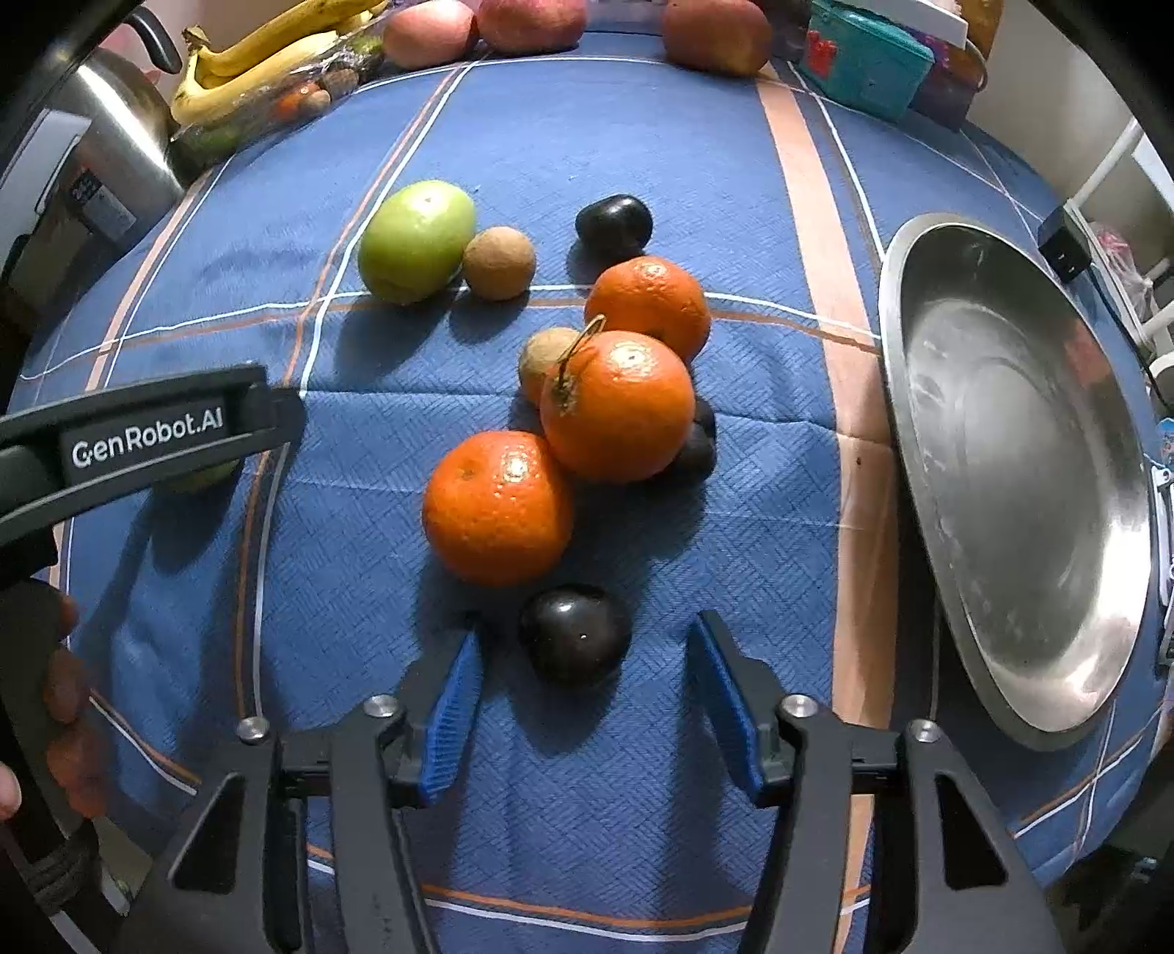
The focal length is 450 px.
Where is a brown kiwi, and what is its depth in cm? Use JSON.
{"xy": [498, 262], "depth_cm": 12.7}
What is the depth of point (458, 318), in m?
0.143
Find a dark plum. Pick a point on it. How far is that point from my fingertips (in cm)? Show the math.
Where the fingertips would meet: pixel (588, 628), depth ≈ 12.9 cm
Dark plum: pixel (577, 635), depth ≈ 10.3 cm
Forward = object depth - fingertip depth = 10.3 - 12.9 = -2.6 cm
Right of the fingertips ≈ -0.3 cm
Down from the fingertips ≈ -0.6 cm
Total distance = √(forward² + right² + down²) = √((-2.6)² + (-0.3)² + (-0.6)²) = 2.7 cm
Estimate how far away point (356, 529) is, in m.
0.128
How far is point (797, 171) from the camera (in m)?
0.159
